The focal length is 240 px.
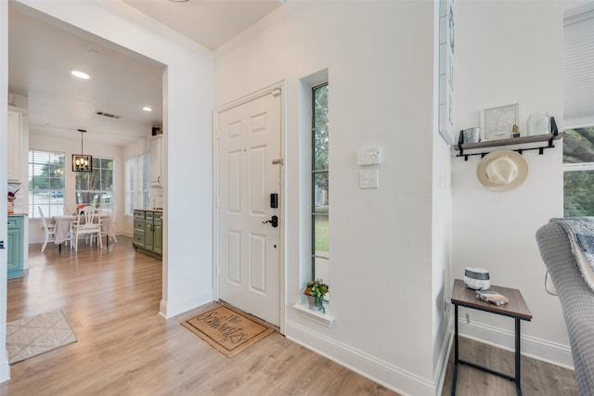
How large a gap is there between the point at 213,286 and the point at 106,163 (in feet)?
22.5

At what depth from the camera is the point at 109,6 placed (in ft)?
6.77

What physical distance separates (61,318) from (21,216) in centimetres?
256

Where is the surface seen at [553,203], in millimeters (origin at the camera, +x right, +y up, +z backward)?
(1888, -41, -1796)

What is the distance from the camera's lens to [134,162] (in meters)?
7.07

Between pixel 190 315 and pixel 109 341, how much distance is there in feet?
2.14

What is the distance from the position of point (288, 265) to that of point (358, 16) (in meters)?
1.97

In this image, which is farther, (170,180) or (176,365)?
(170,180)

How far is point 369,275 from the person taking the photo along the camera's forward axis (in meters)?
1.65

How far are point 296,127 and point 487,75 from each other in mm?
1634

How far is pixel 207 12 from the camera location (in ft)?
7.20

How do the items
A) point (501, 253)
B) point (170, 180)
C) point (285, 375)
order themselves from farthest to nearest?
point (170, 180), point (501, 253), point (285, 375)

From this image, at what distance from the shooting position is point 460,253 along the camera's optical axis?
2135mm

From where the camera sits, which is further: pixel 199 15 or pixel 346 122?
pixel 199 15

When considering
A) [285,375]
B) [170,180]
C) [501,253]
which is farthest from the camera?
[170,180]

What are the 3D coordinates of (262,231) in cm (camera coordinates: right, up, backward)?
(-33, -32, -235)

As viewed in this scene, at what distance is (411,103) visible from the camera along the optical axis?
149 centimetres

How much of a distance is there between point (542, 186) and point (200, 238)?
3094mm

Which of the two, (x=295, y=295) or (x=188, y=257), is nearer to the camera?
(x=295, y=295)

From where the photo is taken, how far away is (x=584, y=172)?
6.37ft

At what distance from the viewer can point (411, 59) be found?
1.49 m

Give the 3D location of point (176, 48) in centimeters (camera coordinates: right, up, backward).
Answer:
(-124, 154, -252)

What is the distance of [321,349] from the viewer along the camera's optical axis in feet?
6.17
